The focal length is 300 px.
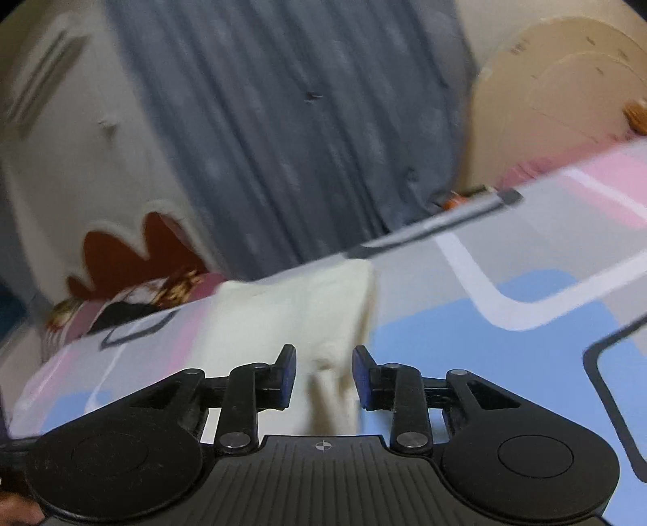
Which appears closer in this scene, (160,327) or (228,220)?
(160,327)

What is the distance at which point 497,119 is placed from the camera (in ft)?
2.83

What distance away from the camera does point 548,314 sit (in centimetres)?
15.5

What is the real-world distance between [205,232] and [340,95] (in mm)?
851

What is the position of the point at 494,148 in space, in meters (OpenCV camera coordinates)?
(0.649, -0.500, 0.922)

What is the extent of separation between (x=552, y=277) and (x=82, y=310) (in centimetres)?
185.1

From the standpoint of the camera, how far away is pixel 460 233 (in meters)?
0.28

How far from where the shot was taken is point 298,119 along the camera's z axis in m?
1.01

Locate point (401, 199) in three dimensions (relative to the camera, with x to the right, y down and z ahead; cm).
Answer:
(28.2, -29.3, 104.2)

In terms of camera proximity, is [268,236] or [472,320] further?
[268,236]

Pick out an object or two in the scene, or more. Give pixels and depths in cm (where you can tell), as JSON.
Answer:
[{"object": "red scalloped headboard", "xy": [121, 251], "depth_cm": 139.0}, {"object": "garment", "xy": [324, 324]}]

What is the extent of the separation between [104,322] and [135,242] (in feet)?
1.72

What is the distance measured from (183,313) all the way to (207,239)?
1003 mm

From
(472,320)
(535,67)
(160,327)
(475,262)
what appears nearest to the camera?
(472,320)

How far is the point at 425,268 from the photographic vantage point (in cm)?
25.9

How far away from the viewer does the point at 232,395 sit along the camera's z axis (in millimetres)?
74

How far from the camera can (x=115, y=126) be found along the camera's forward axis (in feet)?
3.52

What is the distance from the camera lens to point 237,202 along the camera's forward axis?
1.16m
